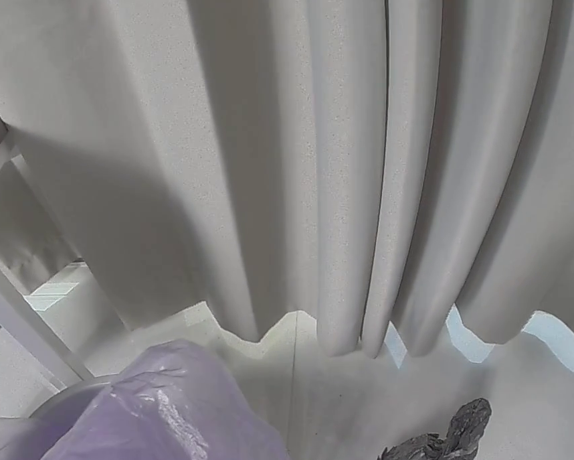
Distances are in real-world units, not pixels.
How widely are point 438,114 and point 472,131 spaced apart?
1.81 inches

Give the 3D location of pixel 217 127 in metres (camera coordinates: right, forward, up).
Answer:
(-0.059, 0.315, 0.093)

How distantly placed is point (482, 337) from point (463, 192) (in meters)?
0.306

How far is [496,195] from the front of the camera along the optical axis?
340 mm

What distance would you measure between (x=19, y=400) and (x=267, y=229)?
0.562 m

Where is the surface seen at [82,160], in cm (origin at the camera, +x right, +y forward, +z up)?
(-23.5, 37.7, 9.6)

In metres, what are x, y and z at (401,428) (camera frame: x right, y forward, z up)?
(0.179, 0.444, -0.271)

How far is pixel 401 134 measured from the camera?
299 millimetres

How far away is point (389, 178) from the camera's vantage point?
0.330 meters

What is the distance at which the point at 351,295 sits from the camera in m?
0.431

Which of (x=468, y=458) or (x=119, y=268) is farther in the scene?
(x=119, y=268)

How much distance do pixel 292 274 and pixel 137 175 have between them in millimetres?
256

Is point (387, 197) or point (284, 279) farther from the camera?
point (284, 279)

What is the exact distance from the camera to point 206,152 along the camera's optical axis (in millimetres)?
334

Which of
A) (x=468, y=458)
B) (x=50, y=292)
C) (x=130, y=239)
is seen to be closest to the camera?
(x=468, y=458)

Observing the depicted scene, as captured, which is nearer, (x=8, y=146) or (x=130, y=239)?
(x=8, y=146)

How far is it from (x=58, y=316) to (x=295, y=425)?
0.560 m

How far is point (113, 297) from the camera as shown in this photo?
0.506 metres

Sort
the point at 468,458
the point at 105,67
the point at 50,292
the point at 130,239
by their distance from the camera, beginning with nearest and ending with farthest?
the point at 468,458
the point at 105,67
the point at 130,239
the point at 50,292

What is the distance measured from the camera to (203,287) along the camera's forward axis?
0.536 meters

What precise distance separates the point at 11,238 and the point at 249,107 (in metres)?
0.588

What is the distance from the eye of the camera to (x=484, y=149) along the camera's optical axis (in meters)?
0.313

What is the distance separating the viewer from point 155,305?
1.825 ft
